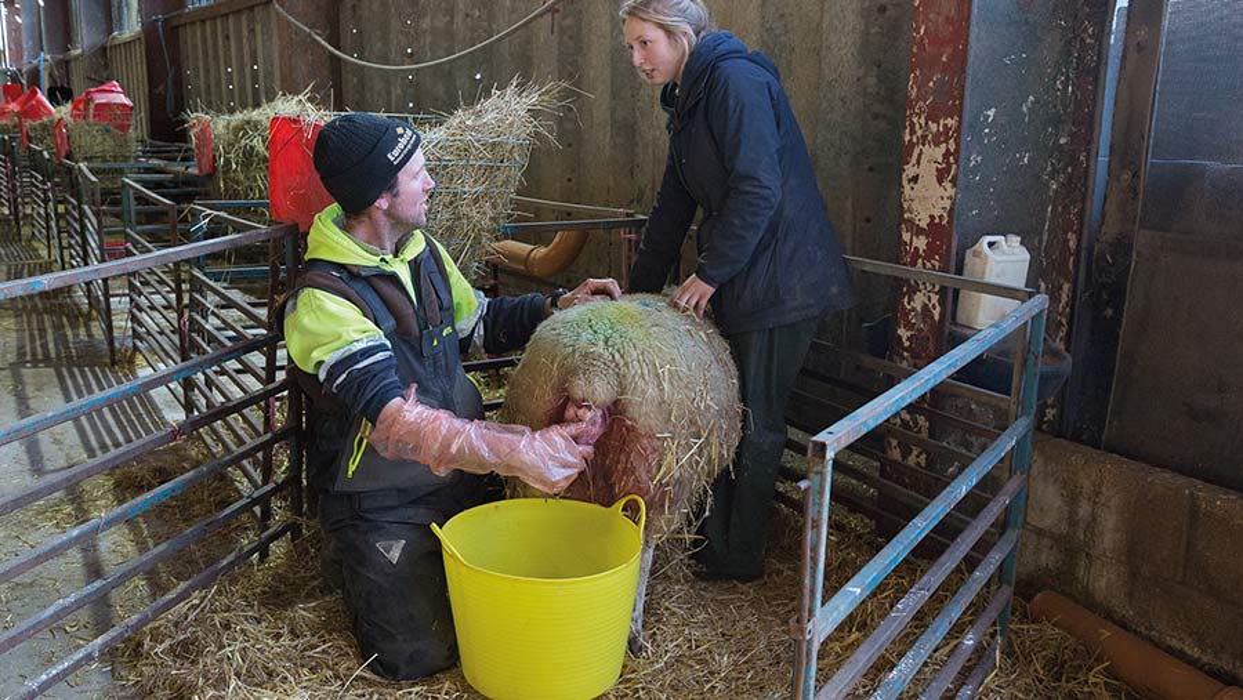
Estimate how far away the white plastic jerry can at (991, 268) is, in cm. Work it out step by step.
Endpoints: (997, 235), (983, 329)
Physical size: about 33.5 cm
Size in the image = sqrt((997 - 983)^2 + (329 - 235)^2) = 95 px
Focal length: about 990 px
Depth = focal length * physical size / size in the image = 990 * 33.5 / 95 = 349.1 cm
